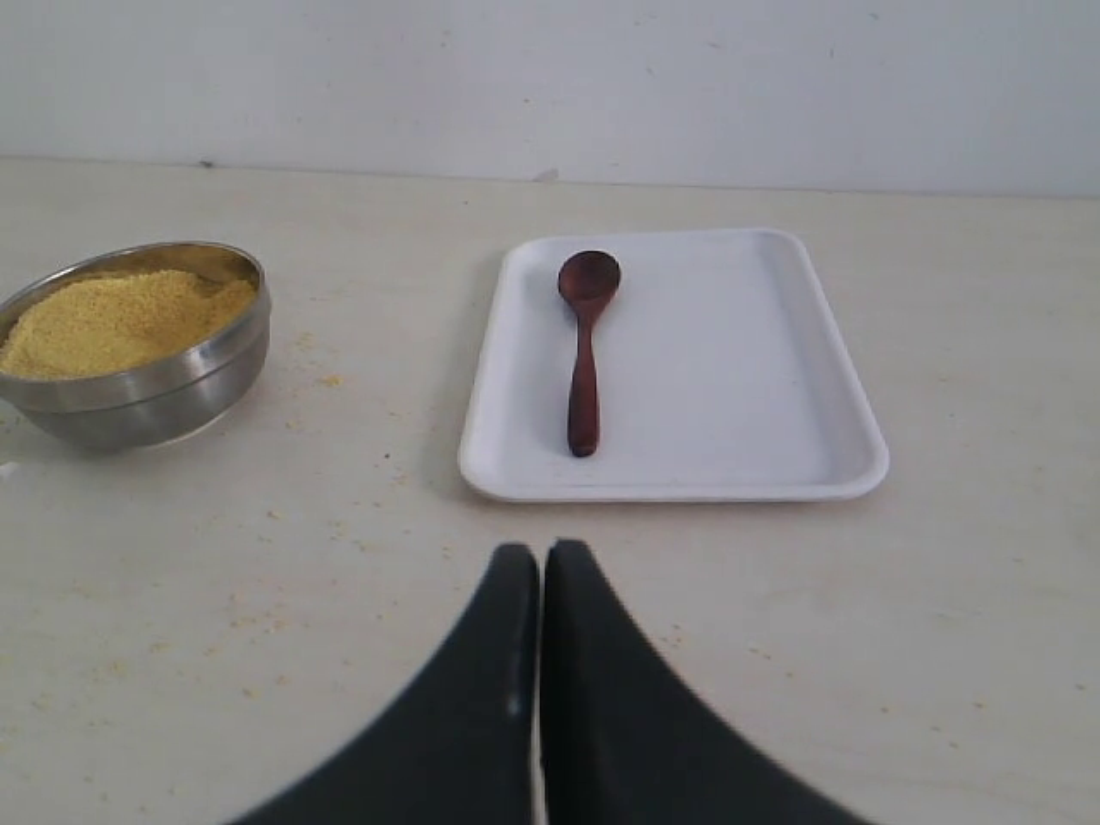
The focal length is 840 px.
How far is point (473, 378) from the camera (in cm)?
47.4
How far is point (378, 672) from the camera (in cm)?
32.0
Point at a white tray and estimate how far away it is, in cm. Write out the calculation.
Position in the image: (731, 394)
Endpoints: (480, 365), (851, 365)
Size in pixels = 851 - 480 = 371 px
True size ≈ 19.6 cm
Depth = focal length * true size / size in pixels = 840 * 19.6 / 371 = 44.4 cm
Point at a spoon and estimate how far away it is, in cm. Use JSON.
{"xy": [590, 275], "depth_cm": 52.8}
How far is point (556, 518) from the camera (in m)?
0.378
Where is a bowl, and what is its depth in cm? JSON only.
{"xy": [146, 404], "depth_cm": 40.0}
